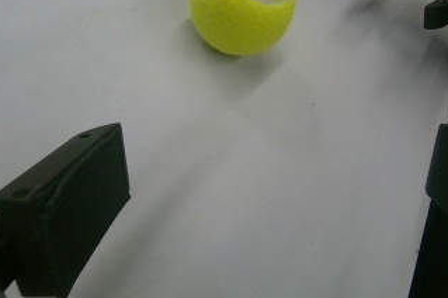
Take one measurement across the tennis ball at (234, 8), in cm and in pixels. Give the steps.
Real span ≈ 6.0 cm
Edge pixels: (191, 8), (294, 8)
Span in pixels = 294 - 191 = 103 px
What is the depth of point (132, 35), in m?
0.192
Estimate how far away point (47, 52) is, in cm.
16.6
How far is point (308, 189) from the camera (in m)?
0.190
